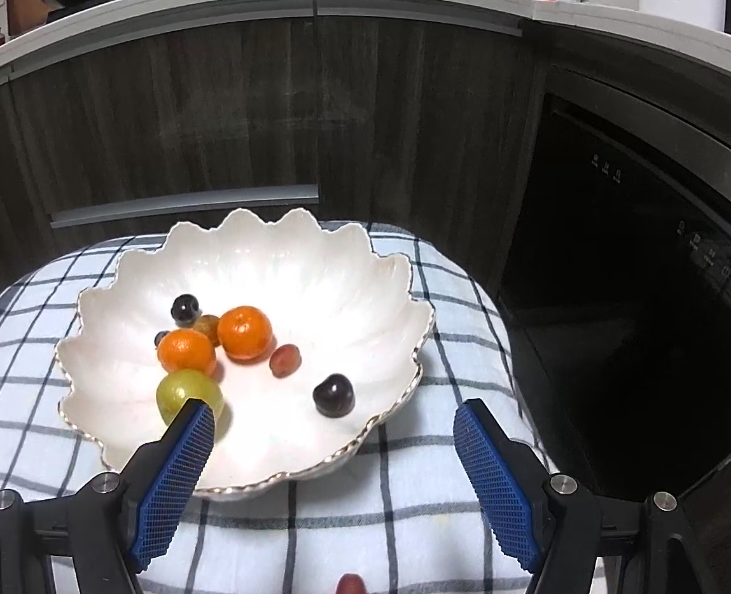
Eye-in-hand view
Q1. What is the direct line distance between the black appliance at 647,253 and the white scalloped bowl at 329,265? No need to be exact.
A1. The distance of the black appliance at 647,253 from the white scalloped bowl at 329,265 is about 407 millimeters.

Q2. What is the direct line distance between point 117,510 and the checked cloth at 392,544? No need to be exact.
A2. The distance of point 117,510 from the checked cloth at 392,544 is about 192 millimeters.

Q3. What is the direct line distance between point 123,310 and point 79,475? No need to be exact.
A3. The distance of point 123,310 from point 79,475 is about 153 millimeters.

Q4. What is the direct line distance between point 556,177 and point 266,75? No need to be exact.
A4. The distance of point 556,177 from point 266,75 is about 515 millimeters.

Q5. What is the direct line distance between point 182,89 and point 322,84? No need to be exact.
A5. The distance of point 182,89 from point 322,84 is about 236 millimeters.

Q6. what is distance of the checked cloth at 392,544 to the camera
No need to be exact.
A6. The z-distance from the camera to the checked cloth at 392,544 is 205 millimeters.

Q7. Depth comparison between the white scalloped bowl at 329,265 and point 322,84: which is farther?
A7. Comparing how far the white scalloped bowl at 329,265 and point 322,84 are from the camera, the farther is point 322,84.

